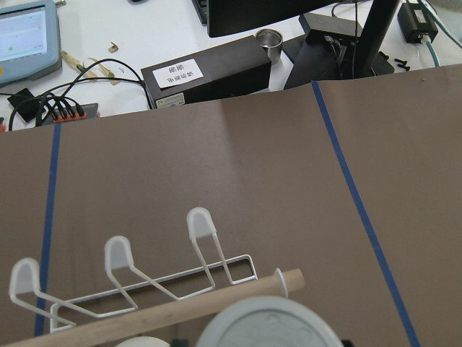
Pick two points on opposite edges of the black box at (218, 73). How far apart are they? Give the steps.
Physical size ≈ 22.5 cm
Edges: (149, 95), (268, 59)
Size in the image = √((268 − 149)² + (95 − 59)²) = 124 px
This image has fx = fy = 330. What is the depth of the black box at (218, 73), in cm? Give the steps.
Distance from the camera = focal length × physical size ÷ size in the image = 330 × 22.5 ÷ 124 = 59.9 cm
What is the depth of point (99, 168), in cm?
46.3
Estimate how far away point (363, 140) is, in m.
0.482
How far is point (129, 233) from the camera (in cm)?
41.8
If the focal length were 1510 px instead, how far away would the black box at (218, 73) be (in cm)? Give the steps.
Distance from the camera = focal length × physical size ÷ size in the image = 1510 × 22.5 ÷ 124 = 274.0 cm
